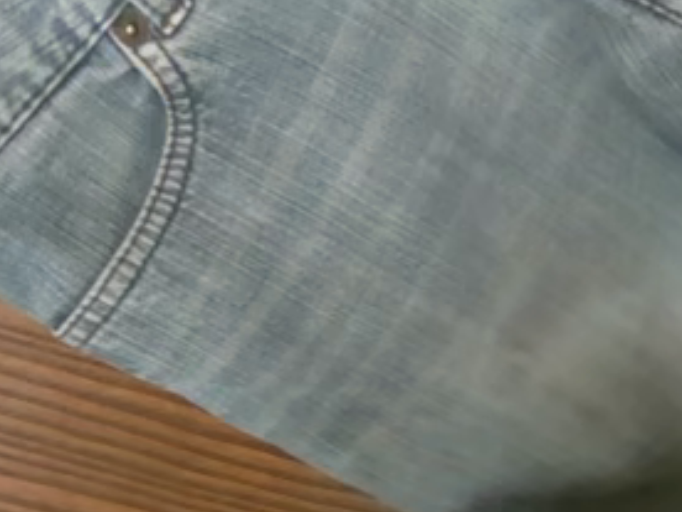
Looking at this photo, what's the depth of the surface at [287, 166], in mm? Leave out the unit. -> 272
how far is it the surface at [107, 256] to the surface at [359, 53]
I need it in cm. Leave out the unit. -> 10.8
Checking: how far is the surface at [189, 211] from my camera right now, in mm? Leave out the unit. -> 271
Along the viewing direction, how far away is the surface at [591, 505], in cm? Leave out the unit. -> 34.2
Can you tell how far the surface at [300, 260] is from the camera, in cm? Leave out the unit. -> 28.3
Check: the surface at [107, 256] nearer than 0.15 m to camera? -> no
